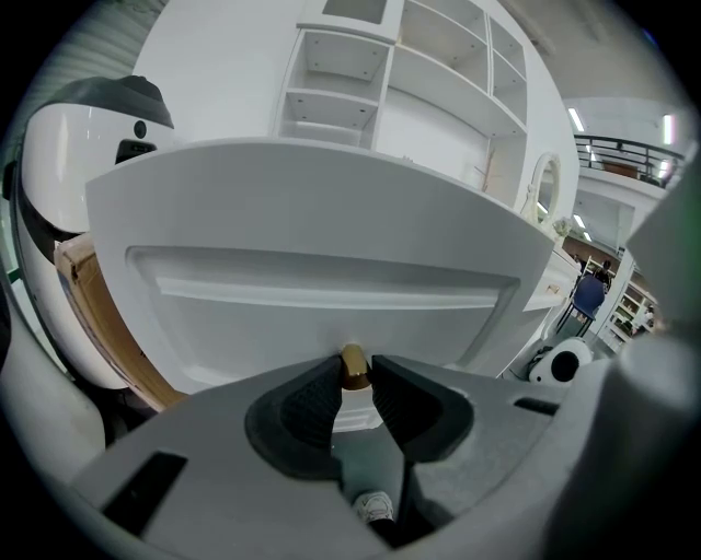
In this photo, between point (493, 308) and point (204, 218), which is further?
point (493, 308)

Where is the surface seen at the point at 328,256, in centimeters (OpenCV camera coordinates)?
(-1.4, -1.2, 8.9)

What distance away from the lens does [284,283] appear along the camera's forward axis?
91mm

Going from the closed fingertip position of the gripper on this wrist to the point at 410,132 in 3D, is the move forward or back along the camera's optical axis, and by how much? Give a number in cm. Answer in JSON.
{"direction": "forward", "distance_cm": 45.2}

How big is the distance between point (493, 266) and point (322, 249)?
0.418 ft

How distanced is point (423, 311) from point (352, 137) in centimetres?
73.3

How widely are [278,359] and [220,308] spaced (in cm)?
5.4

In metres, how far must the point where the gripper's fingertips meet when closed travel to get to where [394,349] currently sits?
0.03

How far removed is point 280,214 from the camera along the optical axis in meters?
0.07

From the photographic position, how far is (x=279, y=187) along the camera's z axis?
66mm

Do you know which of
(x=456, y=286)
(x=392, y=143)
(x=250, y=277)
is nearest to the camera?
(x=250, y=277)

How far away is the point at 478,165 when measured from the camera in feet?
2.19

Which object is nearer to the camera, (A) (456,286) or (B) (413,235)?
(B) (413,235)

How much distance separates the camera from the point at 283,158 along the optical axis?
6.0 centimetres

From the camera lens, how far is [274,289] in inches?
3.61

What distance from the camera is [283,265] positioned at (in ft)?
0.28

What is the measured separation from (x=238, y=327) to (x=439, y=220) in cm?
14.4

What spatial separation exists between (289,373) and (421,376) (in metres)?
0.06

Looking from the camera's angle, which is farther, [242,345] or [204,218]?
[242,345]

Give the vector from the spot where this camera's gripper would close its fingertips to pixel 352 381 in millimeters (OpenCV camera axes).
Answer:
(-9, 14, -13)

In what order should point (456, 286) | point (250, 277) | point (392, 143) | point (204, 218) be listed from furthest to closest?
point (392, 143), point (456, 286), point (250, 277), point (204, 218)

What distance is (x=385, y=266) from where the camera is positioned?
9.7 centimetres

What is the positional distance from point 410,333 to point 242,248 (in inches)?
4.78

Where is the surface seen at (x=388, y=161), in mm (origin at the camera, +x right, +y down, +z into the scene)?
(17, -56, 69)

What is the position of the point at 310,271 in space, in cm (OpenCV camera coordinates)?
(-2.4, -0.3, 9.1)

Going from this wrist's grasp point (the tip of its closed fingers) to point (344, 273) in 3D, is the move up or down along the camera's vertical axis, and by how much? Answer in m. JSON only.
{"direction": "up", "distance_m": 0.056}

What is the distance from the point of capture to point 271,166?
0.200ft
